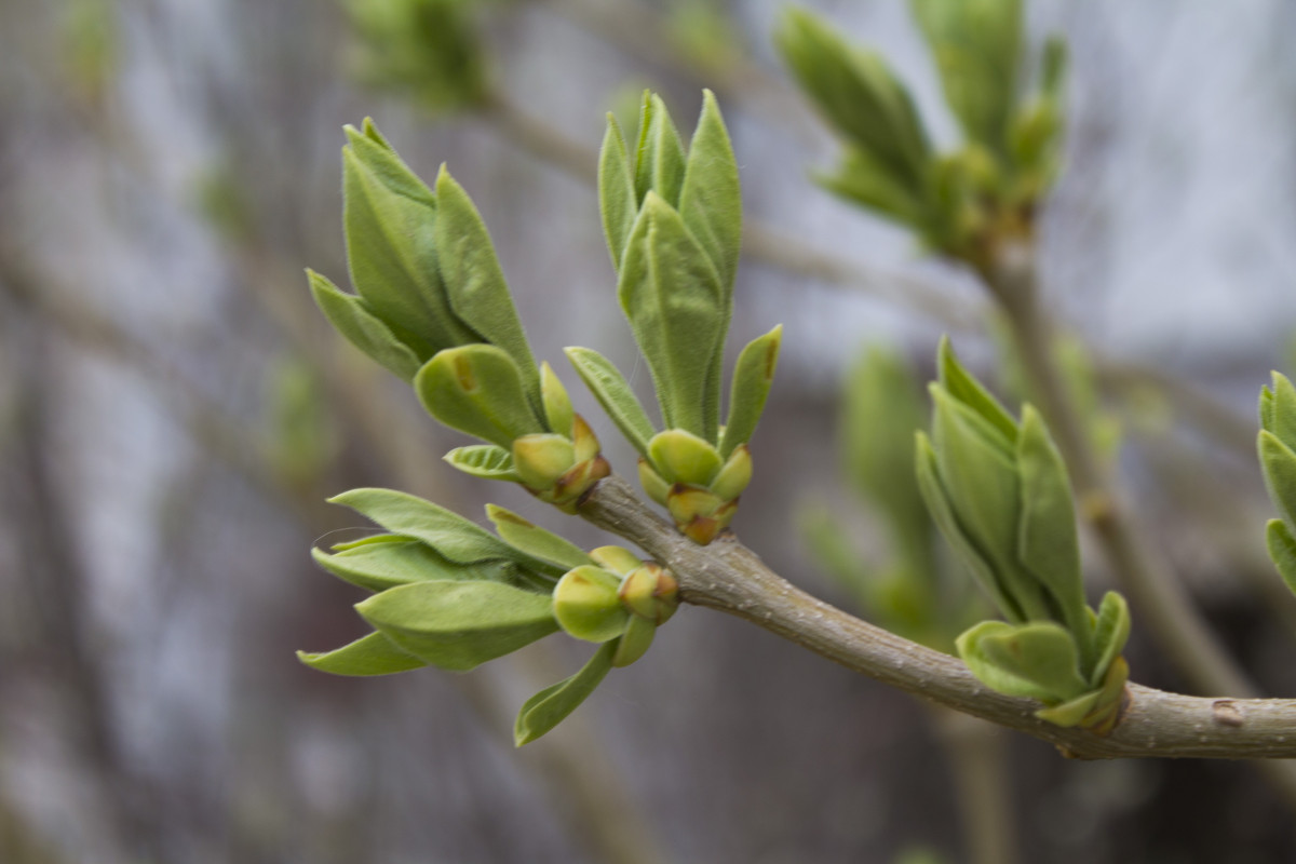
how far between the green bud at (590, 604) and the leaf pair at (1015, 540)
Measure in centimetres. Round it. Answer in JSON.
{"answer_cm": 4}

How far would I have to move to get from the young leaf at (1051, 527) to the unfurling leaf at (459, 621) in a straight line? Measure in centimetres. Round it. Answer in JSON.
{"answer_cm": 5}

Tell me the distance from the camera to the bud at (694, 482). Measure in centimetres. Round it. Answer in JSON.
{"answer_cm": 13}

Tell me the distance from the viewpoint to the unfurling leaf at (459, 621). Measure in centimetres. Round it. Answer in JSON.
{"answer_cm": 12}

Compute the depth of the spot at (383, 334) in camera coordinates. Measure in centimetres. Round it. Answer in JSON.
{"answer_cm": 13}

